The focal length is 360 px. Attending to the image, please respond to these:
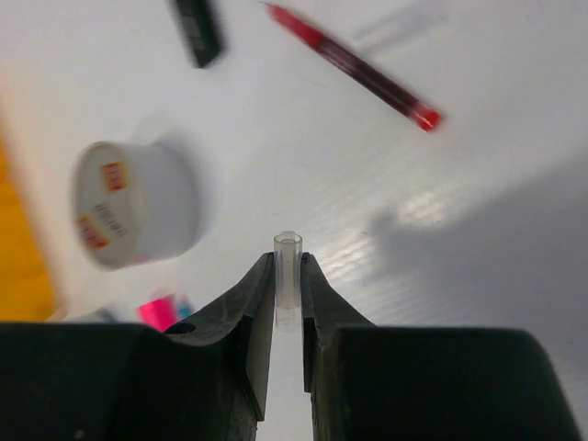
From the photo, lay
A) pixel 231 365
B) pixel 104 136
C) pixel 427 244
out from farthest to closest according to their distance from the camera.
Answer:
pixel 104 136 → pixel 427 244 → pixel 231 365

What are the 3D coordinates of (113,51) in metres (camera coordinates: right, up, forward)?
(-0.157, 0.138, 0.297)

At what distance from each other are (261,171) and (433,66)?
111mm

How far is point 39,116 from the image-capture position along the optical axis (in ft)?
1.217

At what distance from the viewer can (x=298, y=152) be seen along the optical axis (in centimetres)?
20.9

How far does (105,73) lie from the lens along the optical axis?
305 millimetres

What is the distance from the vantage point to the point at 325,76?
19.6 cm

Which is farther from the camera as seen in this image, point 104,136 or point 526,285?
point 104,136

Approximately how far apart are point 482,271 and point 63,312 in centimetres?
39.7

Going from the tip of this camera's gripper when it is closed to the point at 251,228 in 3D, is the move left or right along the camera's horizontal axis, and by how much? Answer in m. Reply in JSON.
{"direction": "left", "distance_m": 0.027}

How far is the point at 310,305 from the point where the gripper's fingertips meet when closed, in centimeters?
5.8

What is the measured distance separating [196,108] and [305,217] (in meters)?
0.115

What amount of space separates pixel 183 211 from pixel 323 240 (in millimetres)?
101

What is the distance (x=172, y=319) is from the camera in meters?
0.271

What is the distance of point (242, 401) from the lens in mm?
70

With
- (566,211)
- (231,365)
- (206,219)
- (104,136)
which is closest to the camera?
(231,365)

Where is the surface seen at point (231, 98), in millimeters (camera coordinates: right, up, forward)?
(-46, 77, 233)

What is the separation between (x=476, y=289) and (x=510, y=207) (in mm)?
40

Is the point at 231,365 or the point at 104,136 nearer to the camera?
the point at 231,365

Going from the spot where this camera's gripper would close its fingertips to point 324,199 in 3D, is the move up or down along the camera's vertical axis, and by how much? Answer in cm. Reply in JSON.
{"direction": "up", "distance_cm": 2.9}

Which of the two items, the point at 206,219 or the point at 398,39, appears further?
the point at 206,219

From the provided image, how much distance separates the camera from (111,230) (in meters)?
0.271

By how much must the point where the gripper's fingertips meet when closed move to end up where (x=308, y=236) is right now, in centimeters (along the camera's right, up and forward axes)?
(0.9, 0.8, 6.0)

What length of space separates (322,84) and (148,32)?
163 millimetres

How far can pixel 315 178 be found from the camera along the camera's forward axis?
0.204m

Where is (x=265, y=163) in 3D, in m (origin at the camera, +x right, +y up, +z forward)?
(-0.022, 0.033, 0.221)

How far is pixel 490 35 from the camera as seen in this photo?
0.154m
